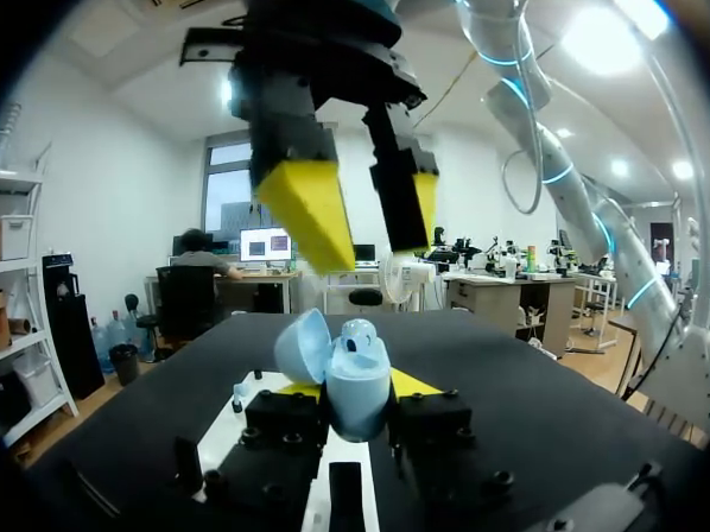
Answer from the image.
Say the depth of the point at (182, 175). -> Around 248.2 cm.
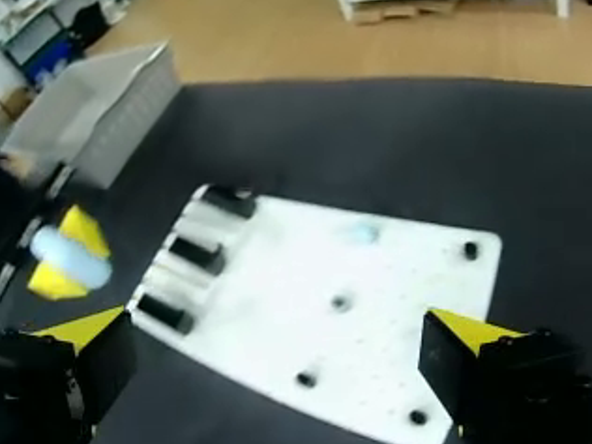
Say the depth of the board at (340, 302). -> Around 28.1 cm.
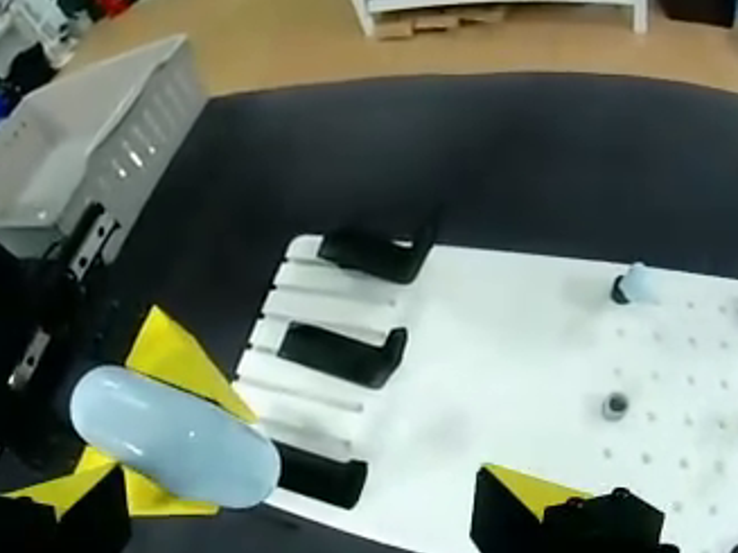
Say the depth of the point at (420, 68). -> Around 163.0 cm.
